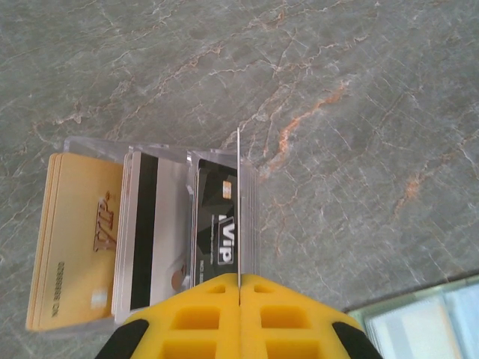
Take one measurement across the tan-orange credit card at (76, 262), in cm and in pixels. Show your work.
Physical size: about 8.5 cm
Edges: (67, 325), (91, 158)
Size in the image = sqrt((91 - 67)^2 + (325 - 158)^2) = 169 px
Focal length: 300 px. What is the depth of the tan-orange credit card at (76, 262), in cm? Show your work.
Depth = focal length * physical size / size in the image = 300 * 8.5 / 169 = 15.1 cm
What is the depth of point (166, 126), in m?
0.232
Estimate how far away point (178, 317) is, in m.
0.069
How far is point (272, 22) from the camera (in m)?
0.260
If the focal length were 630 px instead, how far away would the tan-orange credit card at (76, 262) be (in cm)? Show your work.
Depth = focal length * physical size / size in the image = 630 * 8.5 / 169 = 31.7 cm
